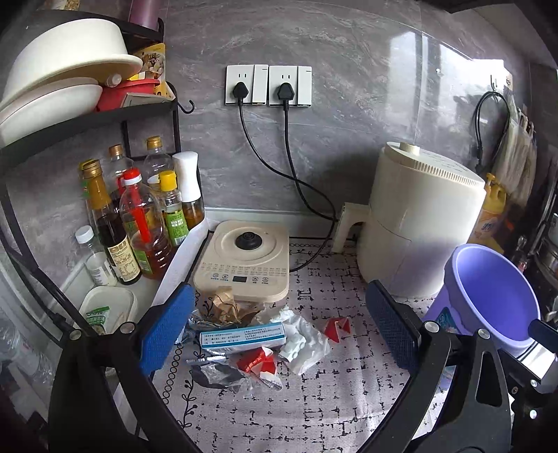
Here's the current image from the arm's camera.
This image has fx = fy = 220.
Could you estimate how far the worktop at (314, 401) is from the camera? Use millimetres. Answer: It's 206mm away.
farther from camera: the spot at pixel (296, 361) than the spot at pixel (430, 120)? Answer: no
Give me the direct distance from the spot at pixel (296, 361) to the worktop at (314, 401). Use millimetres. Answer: Just about 65mm.
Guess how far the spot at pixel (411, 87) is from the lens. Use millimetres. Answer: Depth: 343mm.
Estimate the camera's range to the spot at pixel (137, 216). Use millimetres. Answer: Approximately 301mm.
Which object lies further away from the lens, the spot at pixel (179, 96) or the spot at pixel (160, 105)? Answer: That's the spot at pixel (179, 96).
